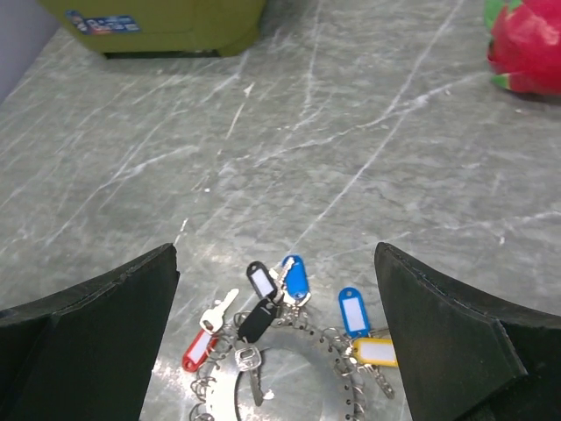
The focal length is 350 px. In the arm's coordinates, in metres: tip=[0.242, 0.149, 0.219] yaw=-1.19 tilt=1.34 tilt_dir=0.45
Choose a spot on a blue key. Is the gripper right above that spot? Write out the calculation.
Blue key: at (353, 310)
Spot straight below the gripper: (343, 319)
Offset right in the picture: about 0.010 m
Offset up in the picture: about 0.008 m
Picture right, in the arm's axes = (cos(yaw), sin(yaw)) = (cos(-1.19), sin(-1.19)) = (0.372, -0.928)
Picture up, in the arm's axes = (-sin(yaw), cos(yaw)) = (0.928, 0.372)
Move = offset right * picture right + offset up * picture up = 0.010 * (0.372, -0.928) + 0.008 * (0.928, 0.372) = (0.011, -0.006) m
Target = tip + move = (0.242, 0.149) + (0.011, -0.006) = (0.253, 0.143) m
Distance to move = sqrt(0.011^2 + (-0.006)^2) = 0.013 m
Lined up (within 0.02 m)? 0.013 < 0.02, so yes
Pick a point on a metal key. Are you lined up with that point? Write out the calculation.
Metal key: at (211, 322)
Spot straight below the gripper: (343, 319)
Offset right in the picture: about -0.140 m
Offset up in the picture: about 0.003 m
Picture right, in the arm's axes = (cos(yaw), sin(yaw)) = (cos(-1.19), sin(-1.19)) = (0.372, -0.928)
Picture up, in the arm's axes = (-sin(yaw), cos(yaw)) = (0.928, 0.372)
Move = offset right * picture right + offset up * picture up = -0.140 * (0.372, -0.928) + 0.003 * (0.928, 0.372) = (-0.049, 0.131) m
Target = tip + move = (0.242, 0.149) + (-0.049, 0.131) = (0.193, 0.280) m
Distance to move = sqrt((-0.049)^2 + 0.131^2) = 0.140 m
Lined up (within 0.02 m)? 0.140 >= 0.02, so no
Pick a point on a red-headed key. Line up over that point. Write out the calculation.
Red-headed key: at (195, 355)
Spot straight below the gripper: (343, 319)
Offset right in the picture: about -0.154 m
Offset up in the picture: about -0.030 m
Picture right, in the arm's axes = (cos(yaw), sin(yaw)) = (cos(-1.19), sin(-1.19)) = (0.372, -0.928)
Picture up, in the arm's axes = (-sin(yaw), cos(yaw)) = (0.928, 0.372)
Move = offset right * picture right + offset up * picture up = -0.154 * (0.372, -0.928) + (-0.030) * (0.928, 0.372) = (-0.085, 0.132) m
Target = tip + move = (0.242, 0.149) + (-0.085, 0.132) = (0.157, 0.281) m
Distance to move = sqrt((-0.085)^2 + 0.132^2) = 0.157 m
Lined up before the move (within 0.02 m)? 0.157 >= 0.02, so no
